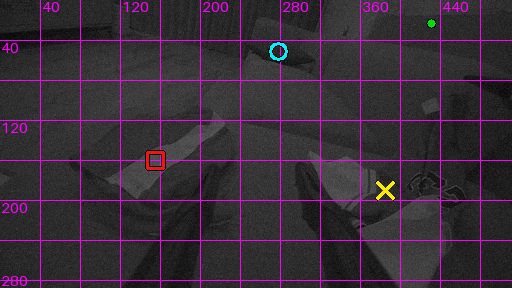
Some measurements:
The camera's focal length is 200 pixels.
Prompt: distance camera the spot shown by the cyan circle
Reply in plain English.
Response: The estimated depth of the spot shown by the cyan circle from the camera is 1.565 m.

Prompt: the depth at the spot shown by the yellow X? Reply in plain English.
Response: The photo places the spot shown by the yellow X at a depth of 0.310 m.

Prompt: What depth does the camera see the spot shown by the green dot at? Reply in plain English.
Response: From the lens, the spot shown by the green dot is about 1.013 m away.

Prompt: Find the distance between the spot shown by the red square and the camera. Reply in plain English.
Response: The depth of the spot shown by the red square is 0.240 m.

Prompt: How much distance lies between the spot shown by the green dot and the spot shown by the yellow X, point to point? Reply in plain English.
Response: Measured point to point, the spot shown by the green dot and the spot shown by the yellow X are 1.291 m apart.

